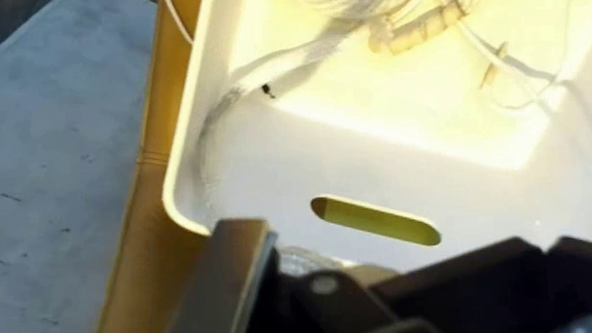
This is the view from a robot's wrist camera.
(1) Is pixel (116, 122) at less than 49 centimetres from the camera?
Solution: No
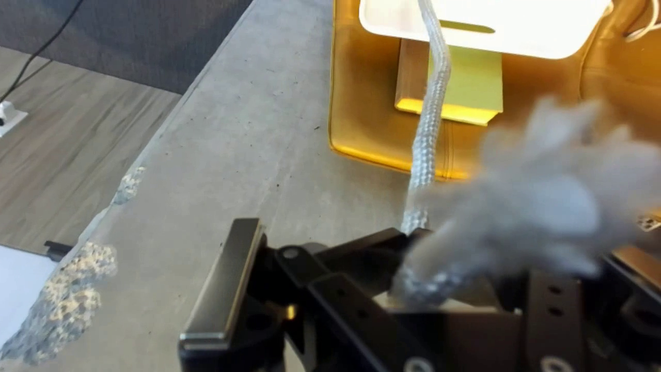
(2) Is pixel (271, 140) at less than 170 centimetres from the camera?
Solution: Yes
